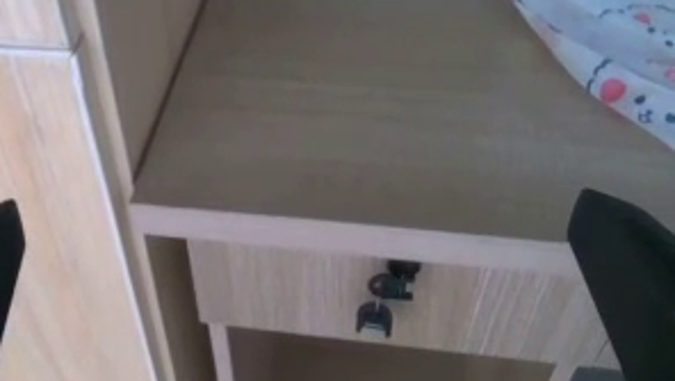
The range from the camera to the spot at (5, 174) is 43.8 centimeters.
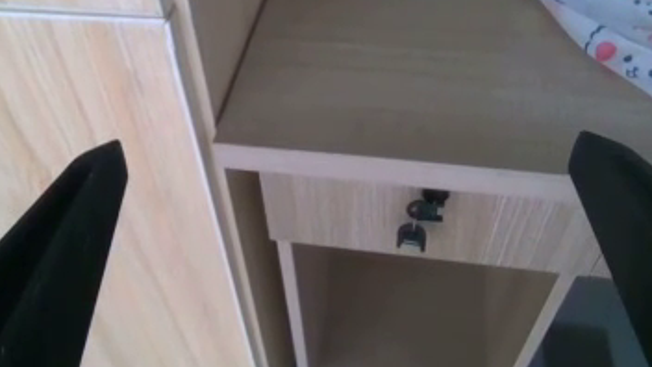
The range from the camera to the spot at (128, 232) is 55.9 centimeters.
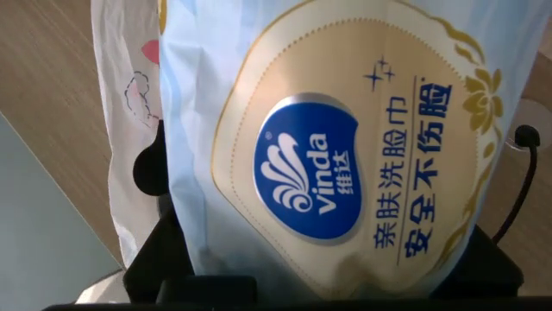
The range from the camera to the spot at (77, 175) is 30.9 centimeters.
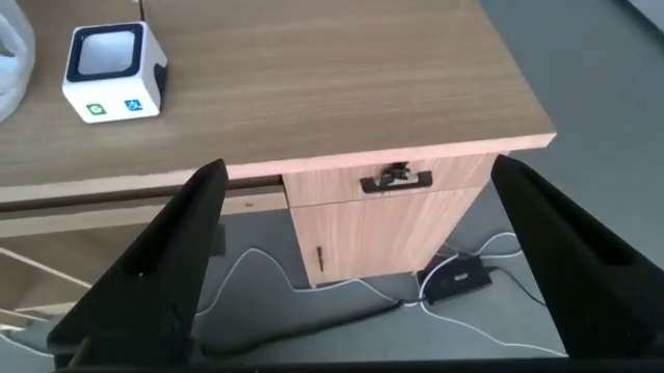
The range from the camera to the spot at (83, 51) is 41.5 centimeters.
